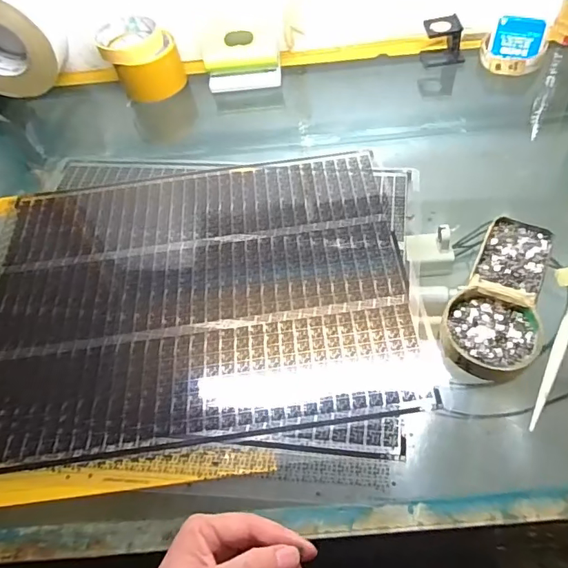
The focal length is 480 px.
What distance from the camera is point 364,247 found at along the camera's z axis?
492 mm

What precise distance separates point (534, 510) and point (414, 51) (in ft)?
1.989

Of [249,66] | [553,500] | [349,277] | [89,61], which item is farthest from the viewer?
[89,61]

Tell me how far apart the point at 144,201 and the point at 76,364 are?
20.6 centimetres

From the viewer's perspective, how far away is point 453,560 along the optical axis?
586mm

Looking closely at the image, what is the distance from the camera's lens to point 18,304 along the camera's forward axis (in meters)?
0.518

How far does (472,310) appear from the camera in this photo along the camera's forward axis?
0.421 m

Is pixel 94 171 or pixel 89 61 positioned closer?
pixel 94 171

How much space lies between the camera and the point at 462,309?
42.5 centimetres

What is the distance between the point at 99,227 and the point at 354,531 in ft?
1.366

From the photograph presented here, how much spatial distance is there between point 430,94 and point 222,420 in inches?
22.87

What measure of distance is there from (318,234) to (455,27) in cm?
36.6

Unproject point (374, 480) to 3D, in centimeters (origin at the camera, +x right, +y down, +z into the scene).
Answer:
(7.1, 15.1, 36.3)

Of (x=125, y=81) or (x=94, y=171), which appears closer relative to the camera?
(x=94, y=171)

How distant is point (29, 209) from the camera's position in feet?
1.953

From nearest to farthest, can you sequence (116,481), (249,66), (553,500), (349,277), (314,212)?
(553,500) < (116,481) < (349,277) < (314,212) < (249,66)

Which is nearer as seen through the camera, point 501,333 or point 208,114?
point 501,333

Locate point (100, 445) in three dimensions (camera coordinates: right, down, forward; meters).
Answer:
(-0.151, 0.135, 0.416)

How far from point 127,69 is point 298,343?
466mm

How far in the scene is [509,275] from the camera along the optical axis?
438 millimetres

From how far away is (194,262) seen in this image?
0.511 meters

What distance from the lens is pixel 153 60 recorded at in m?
0.666

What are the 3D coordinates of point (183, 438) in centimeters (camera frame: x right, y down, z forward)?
(-8.1, 12.8, 40.5)
